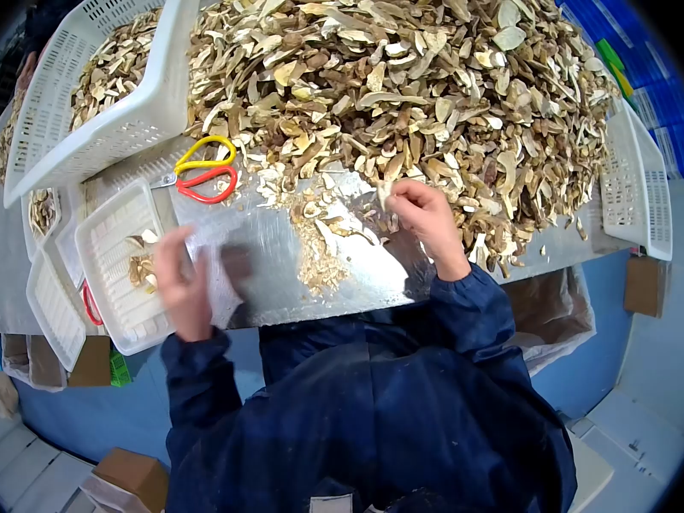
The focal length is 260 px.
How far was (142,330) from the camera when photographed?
1.194ft

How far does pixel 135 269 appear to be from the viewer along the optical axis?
1.097ft

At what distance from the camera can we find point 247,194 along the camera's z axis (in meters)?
0.369

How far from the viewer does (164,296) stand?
10.09 inches

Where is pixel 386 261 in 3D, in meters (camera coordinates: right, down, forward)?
(0.068, 0.007, 0.399)

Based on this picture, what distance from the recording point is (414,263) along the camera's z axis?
404mm

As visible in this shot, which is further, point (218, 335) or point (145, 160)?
point (145, 160)

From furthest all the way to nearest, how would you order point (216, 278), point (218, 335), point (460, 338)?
1. point (216, 278)
2. point (460, 338)
3. point (218, 335)

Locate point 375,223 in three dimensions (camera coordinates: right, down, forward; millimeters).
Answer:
(51, -50, 391)

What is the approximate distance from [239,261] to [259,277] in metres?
0.039

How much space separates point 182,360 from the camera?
25.1 centimetres

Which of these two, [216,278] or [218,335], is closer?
[218,335]

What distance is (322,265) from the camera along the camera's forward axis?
38.2 centimetres

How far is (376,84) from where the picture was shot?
262mm

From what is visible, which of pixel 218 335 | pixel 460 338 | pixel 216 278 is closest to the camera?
pixel 218 335

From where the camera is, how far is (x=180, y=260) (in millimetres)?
255

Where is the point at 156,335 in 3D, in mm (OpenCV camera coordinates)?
(-325, 136, 362)

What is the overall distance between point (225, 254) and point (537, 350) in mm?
759

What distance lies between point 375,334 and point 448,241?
208 mm

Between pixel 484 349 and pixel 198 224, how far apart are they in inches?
18.27

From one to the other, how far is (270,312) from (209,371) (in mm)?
143

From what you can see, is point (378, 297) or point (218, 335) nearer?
point (218, 335)

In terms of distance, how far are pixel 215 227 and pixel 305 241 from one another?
0.141m
